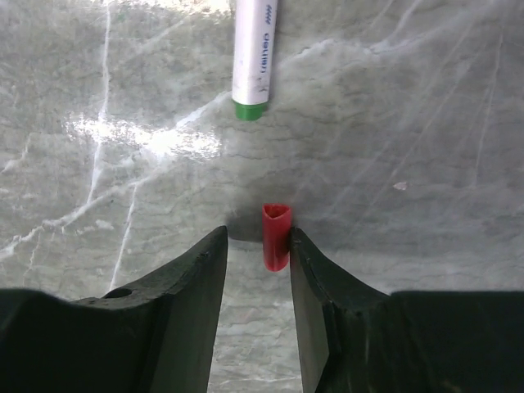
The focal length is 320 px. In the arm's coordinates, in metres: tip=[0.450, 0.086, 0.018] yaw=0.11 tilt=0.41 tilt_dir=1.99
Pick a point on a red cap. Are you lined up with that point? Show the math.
Red cap: pixel (276, 236)
Where the gripper would land: (257, 231)
Offset right in the image ≈ 0.009 m
Offset up in the image ≈ 0.002 m
Image right, in the arm's axes = (cos(yaw), sin(yaw)) = (cos(0.11), sin(0.11)) = (0.994, 0.110)
Image up, in the arm's axes = (-sin(yaw), cos(yaw)) = (-0.110, 0.994)
Move = offset right × image right + offset up × image up = 0.009 × (0.994, 0.110) + 0.002 × (-0.110, 0.994) = (0.009, 0.003) m
New position = tip + move = (0.450, 0.086) + (0.009, 0.003) = (0.459, 0.089) m
Length of the move = √(0.009² + 0.003²) = 0.009 m
Lined up (within 0.02 m)? 0.009 < 0.02, so yes
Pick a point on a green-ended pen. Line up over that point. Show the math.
Green-ended pen: pixel (254, 57)
Where the gripper would land: (257, 231)
Offset right in the image ≈ 0.002 m
Offset up in the image ≈ 0.077 m
Image right, in the arm's axes = (cos(yaw), sin(yaw)) = (cos(0.11), sin(0.11)) = (0.994, 0.110)
Image up, in the arm's axes = (-sin(yaw), cos(yaw)) = (-0.110, 0.994)
Move = offset right × image right + offset up × image up = 0.002 × (0.994, 0.110) + 0.077 × (-0.110, 0.994) = (-0.006, 0.077) m
New position = tip + move = (0.450, 0.086) + (-0.006, 0.077) = (0.444, 0.163) m
Length of the move = √((-0.006)² + 0.077²) = 0.077 m
Lined up before moving (within 0.02 m)? 0.077 ≥ 0.02, so no
